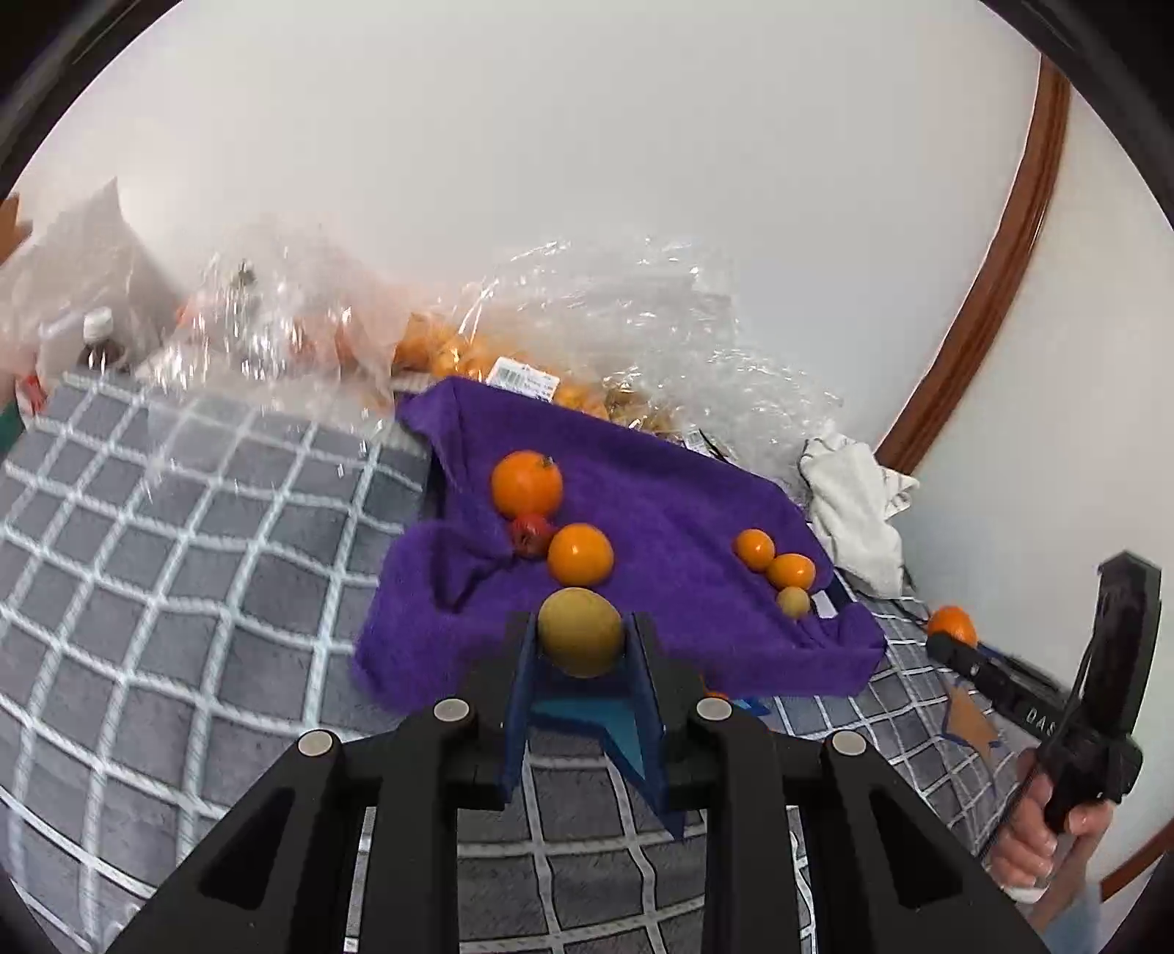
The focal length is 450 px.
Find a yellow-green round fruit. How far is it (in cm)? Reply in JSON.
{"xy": [580, 632], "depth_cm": 11.2}
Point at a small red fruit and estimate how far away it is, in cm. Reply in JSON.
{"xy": [530, 534], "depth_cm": 23.8}
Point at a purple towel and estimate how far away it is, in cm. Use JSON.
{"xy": [661, 514], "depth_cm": 34.6}
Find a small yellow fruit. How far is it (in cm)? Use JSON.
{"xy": [793, 602], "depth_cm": 30.0}
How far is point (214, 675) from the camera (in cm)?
11.9
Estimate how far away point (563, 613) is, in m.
0.114
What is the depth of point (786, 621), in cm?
29.6
